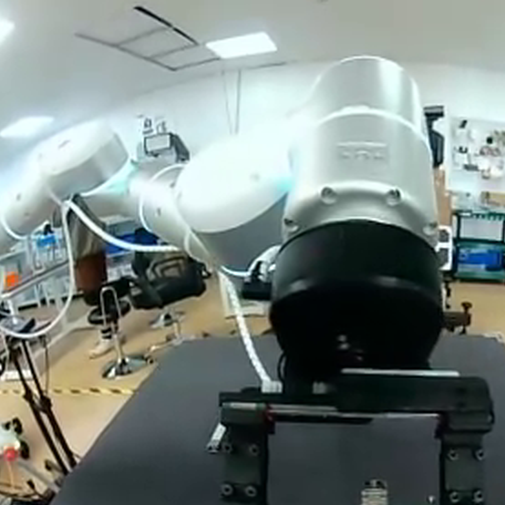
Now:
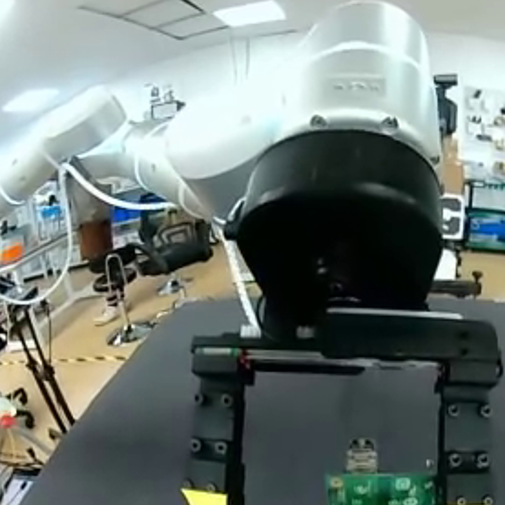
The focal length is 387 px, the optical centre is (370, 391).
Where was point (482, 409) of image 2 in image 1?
[476, 452]
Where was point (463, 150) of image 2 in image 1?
[451, 180]
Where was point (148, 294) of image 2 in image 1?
[141, 327]
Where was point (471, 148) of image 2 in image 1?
[458, 178]
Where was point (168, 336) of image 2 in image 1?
[171, 375]
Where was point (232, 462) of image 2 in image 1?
[260, 503]
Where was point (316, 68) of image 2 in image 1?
[322, 134]
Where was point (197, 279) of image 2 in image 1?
[190, 313]
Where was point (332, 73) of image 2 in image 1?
[338, 141]
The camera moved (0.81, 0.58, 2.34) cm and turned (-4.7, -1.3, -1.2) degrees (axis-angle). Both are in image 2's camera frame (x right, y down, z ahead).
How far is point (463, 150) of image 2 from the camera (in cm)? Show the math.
In image 1: (451, 180)
Lens distortion: too large to triangulate
Estimated depth ≈ 327.4 cm
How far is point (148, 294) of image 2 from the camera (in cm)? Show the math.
In image 1: (141, 327)
Lens distortion: too large to triangulate
Estimated depth ≈ 281.5 cm
